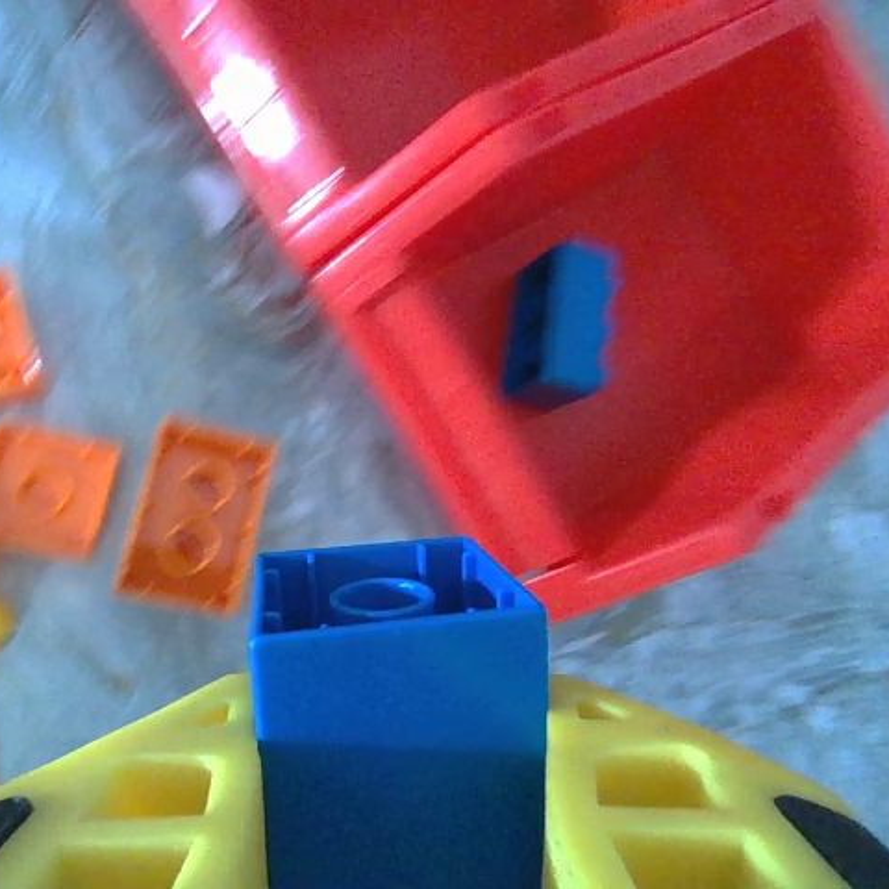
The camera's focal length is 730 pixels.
> To spot the orange lego near column 193, row 536 near the end of an edge-to-edge sweep of the photo, should the sweep begin at the right or left edge?
right
> In image pixel coordinates, with x growing rightward, does the blue brick near column 399, row 656 have a smaller x value than the orange lego near column 193, row 536?
no
